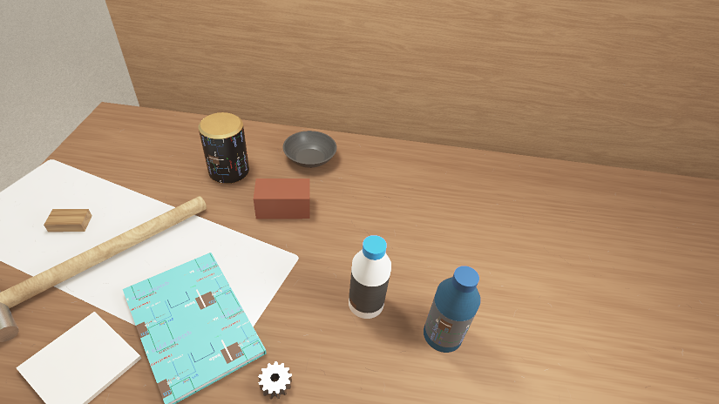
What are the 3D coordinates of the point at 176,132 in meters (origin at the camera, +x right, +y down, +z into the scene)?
(-0.374, -0.141, 0.910)

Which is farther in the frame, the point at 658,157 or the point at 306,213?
the point at 658,157

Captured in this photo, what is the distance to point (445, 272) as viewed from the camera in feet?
2.32

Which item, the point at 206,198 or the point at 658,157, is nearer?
the point at 206,198

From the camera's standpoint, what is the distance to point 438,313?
563mm

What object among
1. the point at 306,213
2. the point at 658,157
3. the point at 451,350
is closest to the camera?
the point at 451,350

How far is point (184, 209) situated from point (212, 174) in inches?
3.82

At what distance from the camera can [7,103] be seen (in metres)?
2.03

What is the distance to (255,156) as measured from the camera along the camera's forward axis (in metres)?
0.88

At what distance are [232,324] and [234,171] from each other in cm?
29.6

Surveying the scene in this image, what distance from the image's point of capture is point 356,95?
104.5cm

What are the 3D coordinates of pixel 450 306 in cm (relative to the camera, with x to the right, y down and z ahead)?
(11.0, 12.7, 54.3)

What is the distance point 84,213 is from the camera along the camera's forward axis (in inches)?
28.19

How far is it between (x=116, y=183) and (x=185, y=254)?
0.22m

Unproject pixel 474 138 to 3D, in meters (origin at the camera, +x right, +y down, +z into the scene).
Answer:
(0.281, -0.155, 1.092)

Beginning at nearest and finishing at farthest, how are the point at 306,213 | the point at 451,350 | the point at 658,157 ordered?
the point at 451,350, the point at 306,213, the point at 658,157

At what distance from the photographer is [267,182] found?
75.5 cm

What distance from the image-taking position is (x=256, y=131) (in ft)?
3.06

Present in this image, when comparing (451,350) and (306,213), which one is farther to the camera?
(306,213)

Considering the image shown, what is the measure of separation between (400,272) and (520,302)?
0.613ft

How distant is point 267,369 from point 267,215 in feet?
0.90

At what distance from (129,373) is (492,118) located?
87.8 cm

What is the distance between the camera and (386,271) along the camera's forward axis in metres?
0.58
